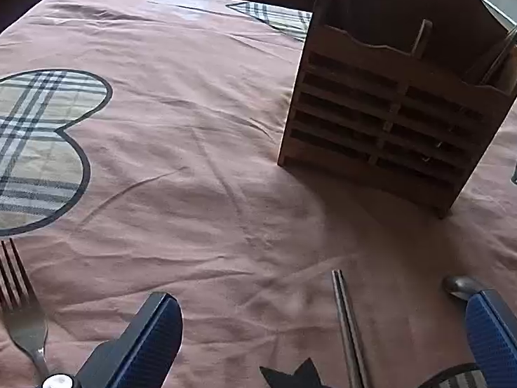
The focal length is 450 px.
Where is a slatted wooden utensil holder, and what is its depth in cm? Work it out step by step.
Pixel: (388, 116)
Opposite edges: (305, 39), (512, 104)
Size in the image = sqrt((512 - 305)**2 + (104 - 39)**2) = 217 px
Real size ~ 15.2 cm
Depth = focal length * real size / size in the image = 450 * 15.2 / 217 = 31.5 cm
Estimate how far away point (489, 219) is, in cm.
37.9
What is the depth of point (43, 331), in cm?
19.7
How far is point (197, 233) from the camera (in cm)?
28.5
